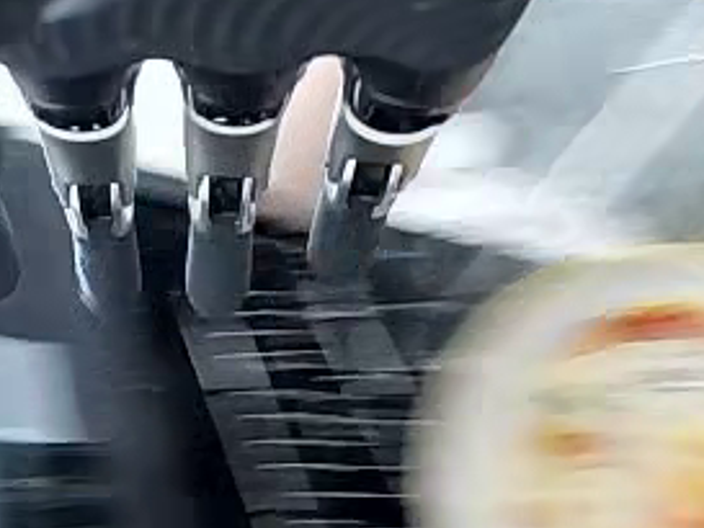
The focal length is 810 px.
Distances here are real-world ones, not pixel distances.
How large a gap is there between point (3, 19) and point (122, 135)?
64mm

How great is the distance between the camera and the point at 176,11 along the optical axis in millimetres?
69

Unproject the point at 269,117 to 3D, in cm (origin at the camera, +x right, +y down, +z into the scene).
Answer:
(-1.2, -2.1, 12.2)

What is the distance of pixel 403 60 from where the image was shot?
0.085 meters

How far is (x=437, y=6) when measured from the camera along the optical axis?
0.256 ft

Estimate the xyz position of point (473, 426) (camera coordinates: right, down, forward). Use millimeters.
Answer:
(47, 64, 335)

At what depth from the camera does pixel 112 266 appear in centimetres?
14.6

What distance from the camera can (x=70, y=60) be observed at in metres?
0.073

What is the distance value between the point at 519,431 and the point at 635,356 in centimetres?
4.8

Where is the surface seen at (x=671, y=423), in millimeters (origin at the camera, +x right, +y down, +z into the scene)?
(108, 57, 310)

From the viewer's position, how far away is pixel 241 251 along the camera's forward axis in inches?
5.94

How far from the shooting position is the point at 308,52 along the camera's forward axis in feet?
0.261

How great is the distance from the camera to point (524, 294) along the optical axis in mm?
339

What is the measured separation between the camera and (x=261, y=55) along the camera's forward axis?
0.253 ft
